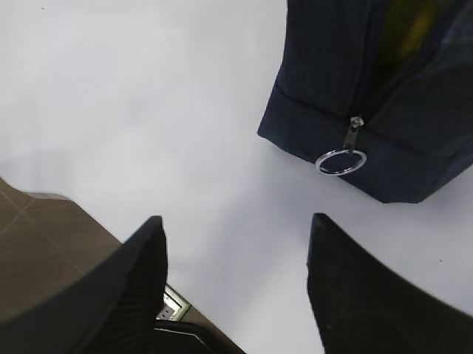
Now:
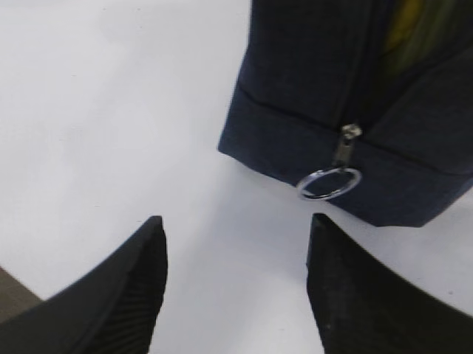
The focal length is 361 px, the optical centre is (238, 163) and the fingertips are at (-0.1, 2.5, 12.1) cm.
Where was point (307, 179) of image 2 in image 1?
[323, 157]
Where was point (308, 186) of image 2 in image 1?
[324, 162]
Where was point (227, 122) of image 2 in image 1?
[266, 111]
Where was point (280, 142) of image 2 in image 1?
[304, 128]
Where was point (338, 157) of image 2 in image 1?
[347, 141]
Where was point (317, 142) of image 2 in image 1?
[332, 129]
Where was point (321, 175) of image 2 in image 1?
[334, 154]
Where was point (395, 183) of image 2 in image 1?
[391, 163]
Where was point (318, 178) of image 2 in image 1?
[331, 157]
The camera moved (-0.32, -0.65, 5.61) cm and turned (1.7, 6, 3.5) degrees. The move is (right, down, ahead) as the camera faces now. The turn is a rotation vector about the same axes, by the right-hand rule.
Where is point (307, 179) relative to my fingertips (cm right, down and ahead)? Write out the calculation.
Same point in image 1: (323, 157)
Lens distortion: small
With the camera's turn undone = (323, 157) rotated by (-1.7, -6, -3.5) degrees = (284, 164)
Shift in x = 284 - 307 = -23 px
Pixels from centre = 284 - 238 = 46 px
Depth = (focal length * move right - pixels from centre * move ahead) / shift = (361 * (-0.32) - 46 * 5.61) / (-23) = (-115.52 - 258.06) / (-23) = -373.58 / (-23) = 16.2 cm
Right of the camera = (x - centre x) * depth / focal length = (307 - 238) * 16.2 / 361 = 3.1 cm
Down from the camera = (y - centre y) * depth / focal length = (179 - 163) * 16.2 / 361 = 0.7 cm
From the fingertips = (right, down, depth) - fingertips = (3.1, 0.7, 16.2) - (-0.1, 2.5, 12.1) = (3.2, -1.8, 4.1) cm
If I closed now, would that point be between the fingertips? no
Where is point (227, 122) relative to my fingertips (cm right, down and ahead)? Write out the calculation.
Same point in image 1: (266, 111)
Lens distortion: small
With the camera's turn undone = (266, 111) rotated by (-1.7, -6, -3.5) degrees = (225, 122)
Shift in x = 225 - 227 = -2 px, too small to triangulate
Depth ~ 18.7 cm
Right of the camera = (x - centre x) * depth / focal length = (227 - 238) * 18.7 / 361 = -0.6 cm
Down from the camera = (y - centre y) * depth / focal length = (122 - 163) * 18.7 / 361 = -2.1 cm
From the fingertips = (right, down, depth) - fingertips = (-0.6, -2.1, 18.7) - (-0.1, 2.5, 12.1) = (-0.5, -4.6, 6.6) cm
If I closed now, would that point be between the fingertips? no
